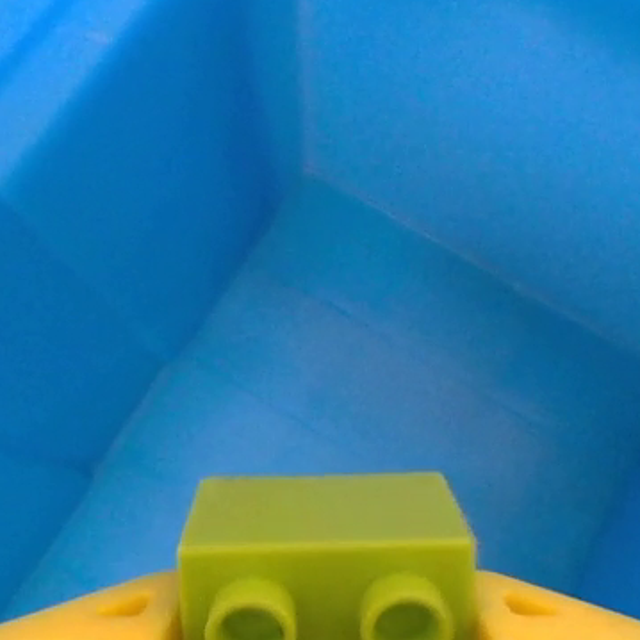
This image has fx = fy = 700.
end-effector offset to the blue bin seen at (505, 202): Right by 0.044 m / up by 0.029 m / forward by 0.102 m.
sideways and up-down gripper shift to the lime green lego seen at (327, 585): Right by 0.000 m / up by 0.017 m.
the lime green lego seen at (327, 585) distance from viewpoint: 0.075 m.
